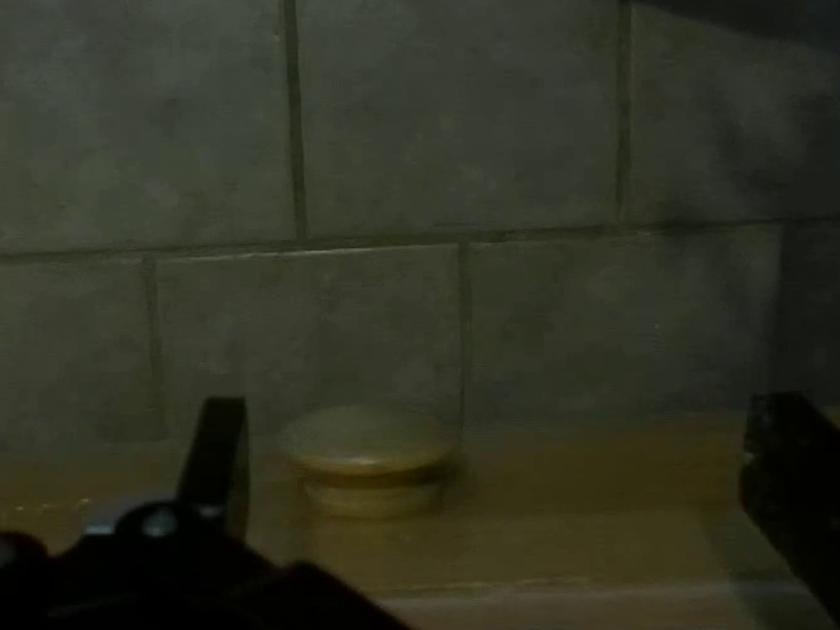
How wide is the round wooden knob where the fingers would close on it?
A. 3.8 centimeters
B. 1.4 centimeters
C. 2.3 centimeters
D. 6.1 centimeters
A
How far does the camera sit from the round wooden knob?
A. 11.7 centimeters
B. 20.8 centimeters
B
